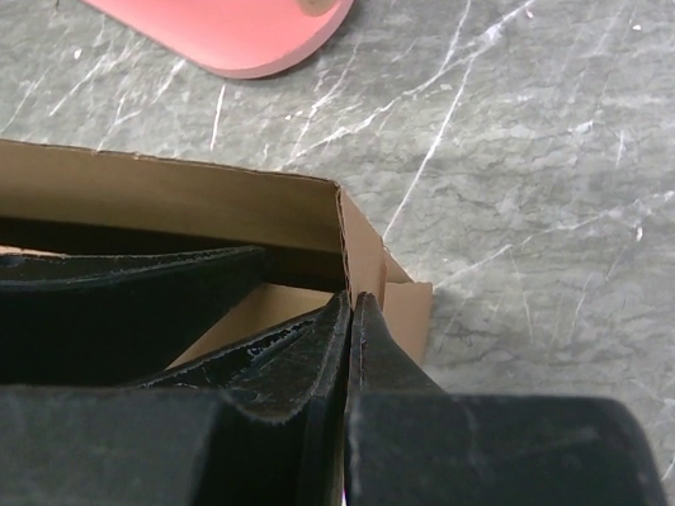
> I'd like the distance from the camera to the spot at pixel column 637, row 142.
The spot at pixel column 637, row 142 sits about 32.6 cm away.
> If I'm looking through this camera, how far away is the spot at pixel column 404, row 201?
Looks like 37.3 cm.
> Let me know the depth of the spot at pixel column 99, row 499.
The camera is 3.1 cm from the spot at pixel column 99, row 499.
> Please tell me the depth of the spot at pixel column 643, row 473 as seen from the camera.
Around 3.0 cm.
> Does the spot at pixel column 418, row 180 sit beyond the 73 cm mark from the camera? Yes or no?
no
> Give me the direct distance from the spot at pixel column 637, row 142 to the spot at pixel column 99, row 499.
That's roughly 37.9 cm.
